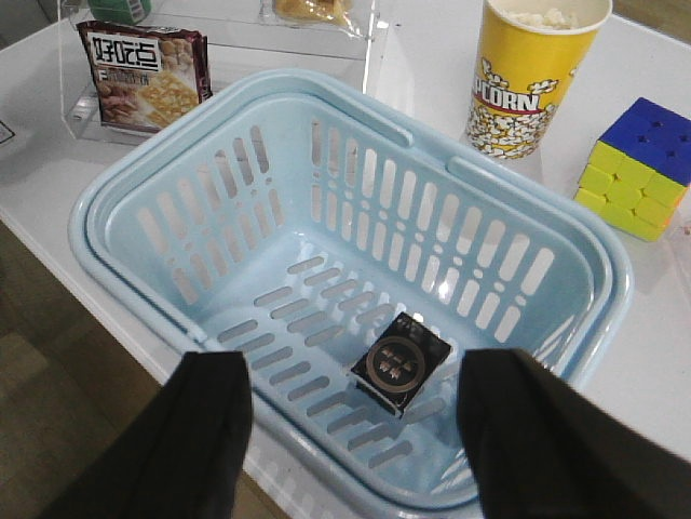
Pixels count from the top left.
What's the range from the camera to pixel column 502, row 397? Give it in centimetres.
9.5 centimetres.

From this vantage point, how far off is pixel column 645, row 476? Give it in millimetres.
69 millimetres.

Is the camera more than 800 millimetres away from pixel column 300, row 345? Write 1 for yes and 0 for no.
0

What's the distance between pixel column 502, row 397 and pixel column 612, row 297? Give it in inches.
9.7 inches.

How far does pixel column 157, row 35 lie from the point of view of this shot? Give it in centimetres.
55.5 centimetres.

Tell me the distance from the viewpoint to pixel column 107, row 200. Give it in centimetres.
35.3 centimetres.

